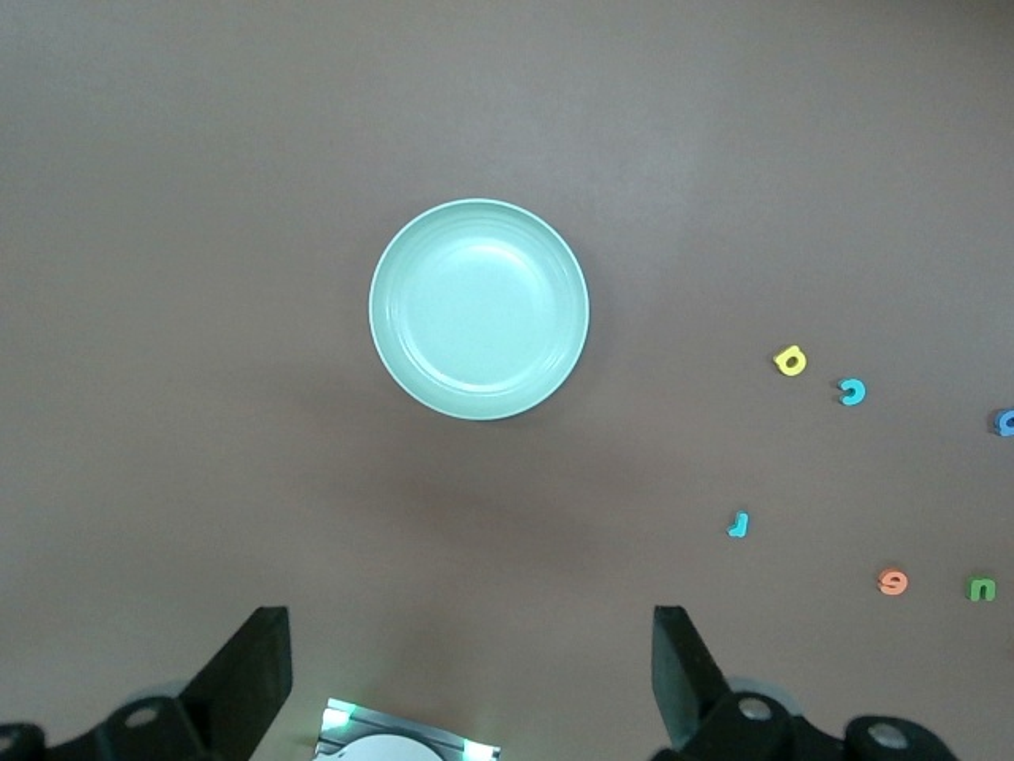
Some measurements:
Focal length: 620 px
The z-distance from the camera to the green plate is 56.7 cm.
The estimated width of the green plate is 19.7 cm.
